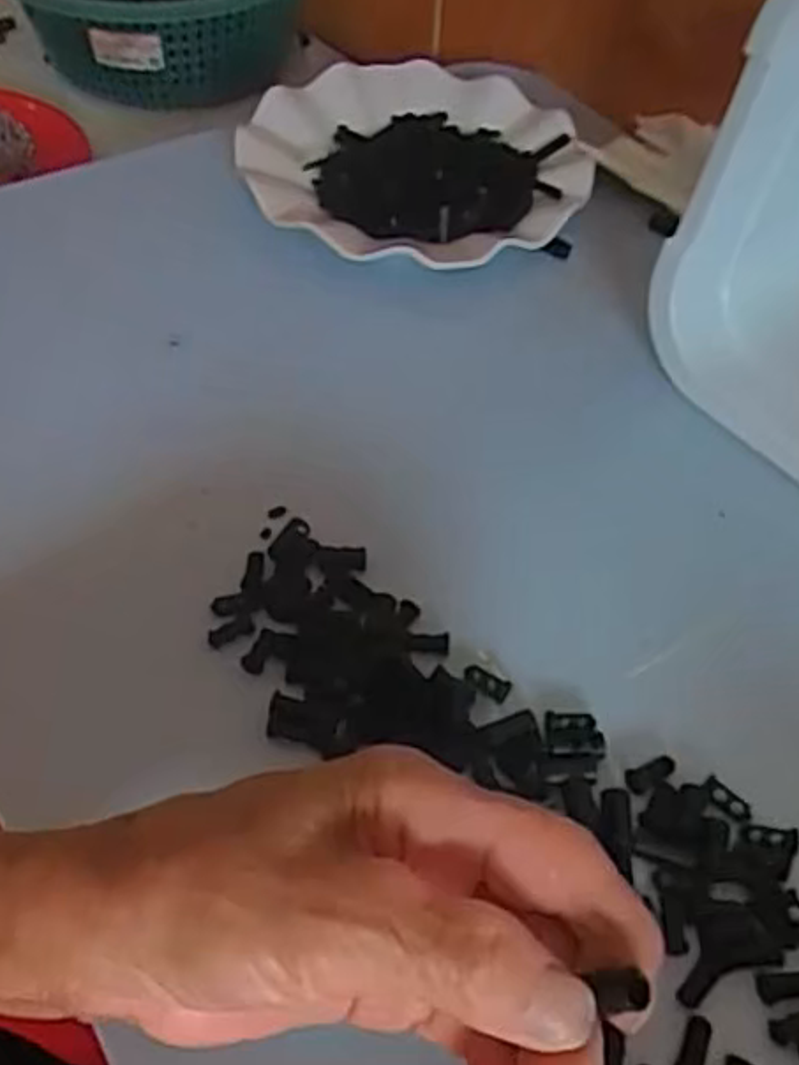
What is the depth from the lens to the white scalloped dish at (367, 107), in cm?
54.2
